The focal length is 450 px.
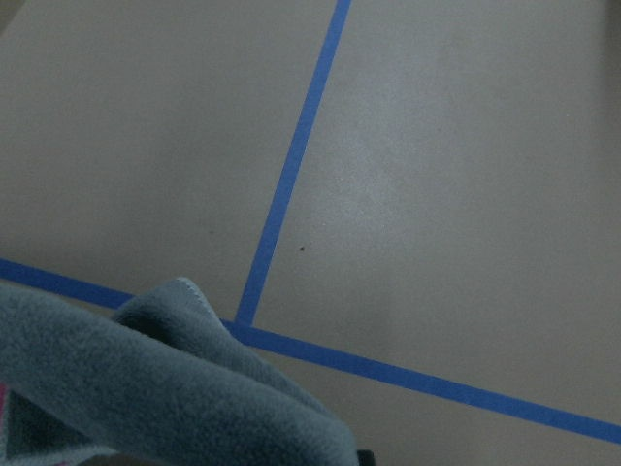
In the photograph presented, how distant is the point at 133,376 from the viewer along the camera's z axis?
129mm

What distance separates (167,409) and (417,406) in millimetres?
162

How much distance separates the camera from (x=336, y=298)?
0.26 m

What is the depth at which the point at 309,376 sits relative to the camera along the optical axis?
24.5 cm

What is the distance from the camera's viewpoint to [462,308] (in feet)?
0.88

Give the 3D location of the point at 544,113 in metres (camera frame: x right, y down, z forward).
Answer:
(0.169, -0.086, 0.325)

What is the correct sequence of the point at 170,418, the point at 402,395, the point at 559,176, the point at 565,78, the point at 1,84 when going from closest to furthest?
the point at 170,418 < the point at 402,395 < the point at 1,84 < the point at 559,176 < the point at 565,78

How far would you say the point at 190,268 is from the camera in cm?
25.6

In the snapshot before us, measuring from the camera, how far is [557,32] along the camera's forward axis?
0.35 metres

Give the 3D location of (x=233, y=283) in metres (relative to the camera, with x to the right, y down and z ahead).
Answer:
(-0.045, 0.030, 0.256)

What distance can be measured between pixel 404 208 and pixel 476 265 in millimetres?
57

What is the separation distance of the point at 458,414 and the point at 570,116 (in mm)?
227

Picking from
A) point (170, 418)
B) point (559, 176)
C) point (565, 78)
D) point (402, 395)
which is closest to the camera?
point (170, 418)

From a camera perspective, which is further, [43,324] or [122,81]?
[122,81]

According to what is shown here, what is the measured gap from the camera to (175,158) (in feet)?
0.91

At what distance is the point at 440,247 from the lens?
28.0cm

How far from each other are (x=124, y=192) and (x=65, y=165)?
0.04 meters

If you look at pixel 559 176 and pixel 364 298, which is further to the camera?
pixel 559 176

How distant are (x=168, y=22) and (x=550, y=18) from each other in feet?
0.97

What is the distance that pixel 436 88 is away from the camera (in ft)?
1.05

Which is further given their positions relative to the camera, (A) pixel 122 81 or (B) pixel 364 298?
(A) pixel 122 81

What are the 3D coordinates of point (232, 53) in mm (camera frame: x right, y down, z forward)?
(-54, -122, 308)

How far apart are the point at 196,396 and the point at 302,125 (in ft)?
0.68
